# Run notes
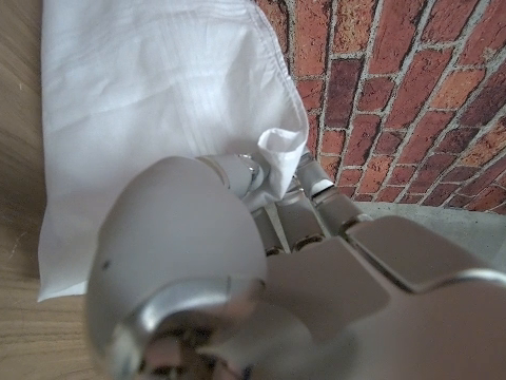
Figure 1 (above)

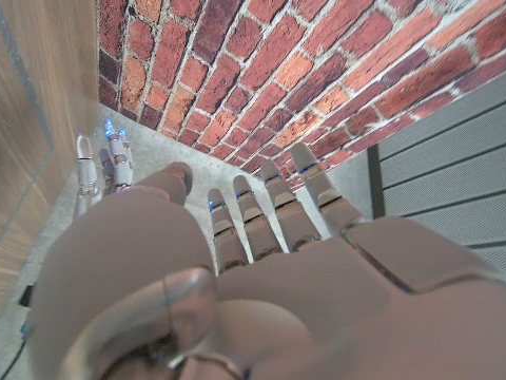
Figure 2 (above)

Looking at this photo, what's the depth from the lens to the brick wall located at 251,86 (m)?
Roughly 0.635 m

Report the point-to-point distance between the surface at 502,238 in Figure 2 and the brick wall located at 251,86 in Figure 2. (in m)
Roughly 1.217 m

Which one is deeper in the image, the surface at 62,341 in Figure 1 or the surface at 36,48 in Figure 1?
The surface at 62,341 in Figure 1

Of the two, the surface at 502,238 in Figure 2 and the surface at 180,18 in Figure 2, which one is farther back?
The surface at 502,238 in Figure 2

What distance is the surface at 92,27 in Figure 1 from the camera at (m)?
Roughly 0.167 m

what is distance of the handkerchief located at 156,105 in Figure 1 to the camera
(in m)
Roughly 0.159 m

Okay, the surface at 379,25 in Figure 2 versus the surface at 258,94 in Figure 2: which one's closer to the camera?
The surface at 379,25 in Figure 2

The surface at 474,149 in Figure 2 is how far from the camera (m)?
Roughly 1.266 m

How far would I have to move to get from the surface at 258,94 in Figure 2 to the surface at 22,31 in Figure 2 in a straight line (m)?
Roughly 0.486 m

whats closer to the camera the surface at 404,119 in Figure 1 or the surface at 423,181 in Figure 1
The surface at 404,119 in Figure 1

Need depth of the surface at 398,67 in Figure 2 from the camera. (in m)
Roughly 0.567 m

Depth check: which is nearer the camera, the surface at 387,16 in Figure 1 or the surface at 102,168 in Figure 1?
The surface at 102,168 in Figure 1

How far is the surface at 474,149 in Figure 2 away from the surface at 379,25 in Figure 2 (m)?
Roughly 1.156 m

